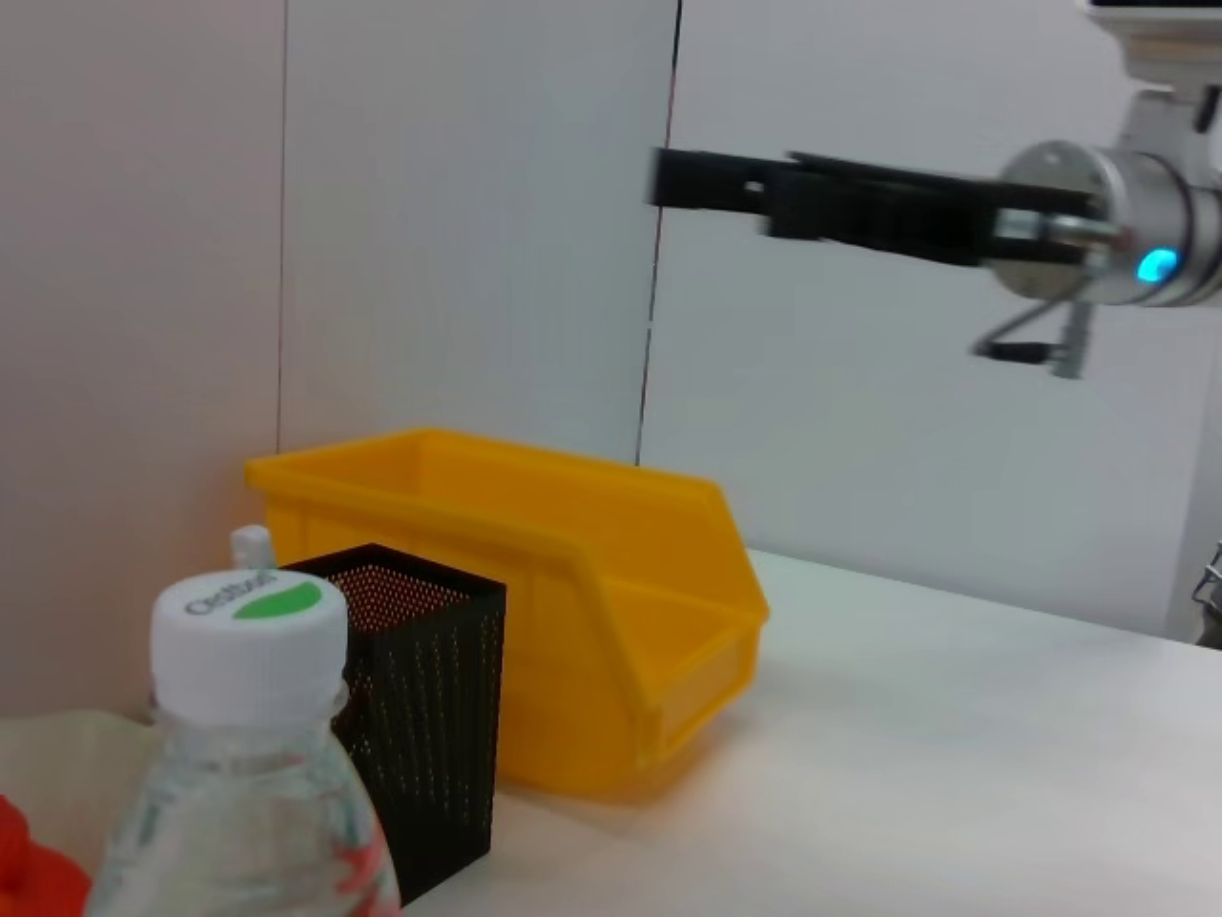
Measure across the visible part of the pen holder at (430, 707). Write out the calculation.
Actual size ≈ 12.5 cm
Edges: (387, 546), (476, 858)
Apparent size = √((476 − 387)² + (858 − 546)²) = 324 px
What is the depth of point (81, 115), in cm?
46.9
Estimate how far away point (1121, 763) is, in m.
0.587
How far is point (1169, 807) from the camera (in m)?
0.546
